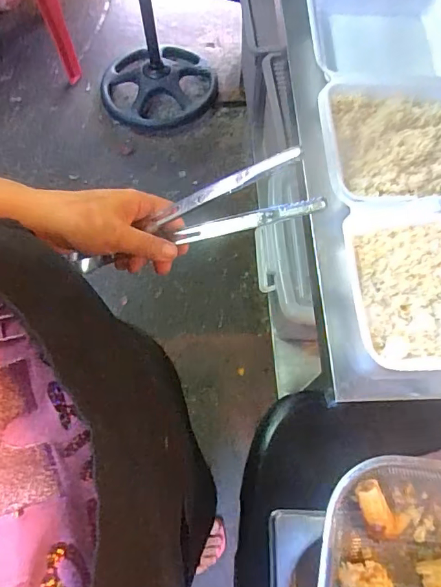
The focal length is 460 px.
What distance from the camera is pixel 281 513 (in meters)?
0.40

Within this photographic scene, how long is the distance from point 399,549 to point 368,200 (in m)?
0.32

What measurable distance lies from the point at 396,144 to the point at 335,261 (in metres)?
0.15

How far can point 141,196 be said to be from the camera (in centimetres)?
40.7

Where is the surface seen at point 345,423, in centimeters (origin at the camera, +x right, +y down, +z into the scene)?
(13.3, 13.7, 51.3)

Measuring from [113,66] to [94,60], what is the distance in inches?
2.45

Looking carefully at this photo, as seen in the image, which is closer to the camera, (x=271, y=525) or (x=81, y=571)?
(x=81, y=571)

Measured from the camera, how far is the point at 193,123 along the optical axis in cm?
145.9

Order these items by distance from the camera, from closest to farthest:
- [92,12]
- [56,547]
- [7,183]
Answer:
1. [56,547]
2. [7,183]
3. [92,12]

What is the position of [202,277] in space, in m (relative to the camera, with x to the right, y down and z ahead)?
(-0.051, -0.048, 1.279)

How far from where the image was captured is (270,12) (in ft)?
3.66

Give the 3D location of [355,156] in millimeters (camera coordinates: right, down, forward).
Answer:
(151, -156, 512)

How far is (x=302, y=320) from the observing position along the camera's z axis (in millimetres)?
842

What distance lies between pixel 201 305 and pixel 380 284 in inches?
33.30

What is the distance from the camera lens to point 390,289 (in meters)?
0.46

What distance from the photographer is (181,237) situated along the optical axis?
42.9cm

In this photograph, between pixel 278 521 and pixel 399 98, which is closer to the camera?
pixel 278 521

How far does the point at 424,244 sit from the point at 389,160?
10.3cm

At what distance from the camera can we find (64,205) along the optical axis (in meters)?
0.37

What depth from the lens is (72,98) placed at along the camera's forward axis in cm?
149.2

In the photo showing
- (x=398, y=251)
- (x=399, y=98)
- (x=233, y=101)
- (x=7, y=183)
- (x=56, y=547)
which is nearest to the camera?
(x=56, y=547)

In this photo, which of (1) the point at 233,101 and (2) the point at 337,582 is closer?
(2) the point at 337,582

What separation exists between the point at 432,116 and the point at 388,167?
91 mm
